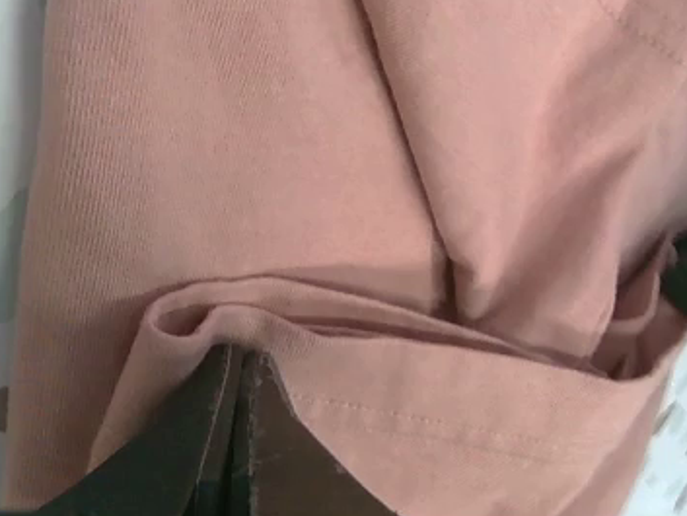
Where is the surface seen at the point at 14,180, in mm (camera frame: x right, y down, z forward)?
(-50, -12, 110)

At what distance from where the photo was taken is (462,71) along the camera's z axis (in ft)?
0.478

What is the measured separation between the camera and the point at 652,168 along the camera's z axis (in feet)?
0.683

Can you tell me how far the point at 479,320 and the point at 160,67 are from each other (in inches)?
4.27

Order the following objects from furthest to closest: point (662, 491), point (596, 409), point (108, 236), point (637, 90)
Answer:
1. point (662, 491)
2. point (596, 409)
3. point (637, 90)
4. point (108, 236)

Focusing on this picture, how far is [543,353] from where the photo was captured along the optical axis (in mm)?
196

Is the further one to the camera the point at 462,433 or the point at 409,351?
the point at 462,433

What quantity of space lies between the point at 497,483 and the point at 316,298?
0.083 m

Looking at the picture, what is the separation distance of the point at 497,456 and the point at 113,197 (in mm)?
123

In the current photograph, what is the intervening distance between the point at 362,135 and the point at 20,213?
65mm

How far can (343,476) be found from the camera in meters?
0.086

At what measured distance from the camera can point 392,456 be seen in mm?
178

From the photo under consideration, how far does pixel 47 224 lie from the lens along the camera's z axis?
0.367 ft

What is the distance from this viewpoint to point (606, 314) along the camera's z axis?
206mm

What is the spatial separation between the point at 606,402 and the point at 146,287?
0.134 meters

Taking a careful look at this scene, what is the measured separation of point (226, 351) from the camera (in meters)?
0.134

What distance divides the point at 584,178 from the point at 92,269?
12.2 centimetres

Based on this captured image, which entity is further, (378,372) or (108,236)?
(378,372)

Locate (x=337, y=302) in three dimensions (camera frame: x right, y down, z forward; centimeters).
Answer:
(-0.1, 0.9, 15.4)

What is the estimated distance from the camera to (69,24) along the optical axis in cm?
10.1

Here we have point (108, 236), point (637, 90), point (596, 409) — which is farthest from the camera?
point (596, 409)

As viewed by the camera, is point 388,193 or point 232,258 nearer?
point 232,258

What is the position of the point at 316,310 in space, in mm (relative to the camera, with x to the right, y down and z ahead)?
(-6, 10, 152)
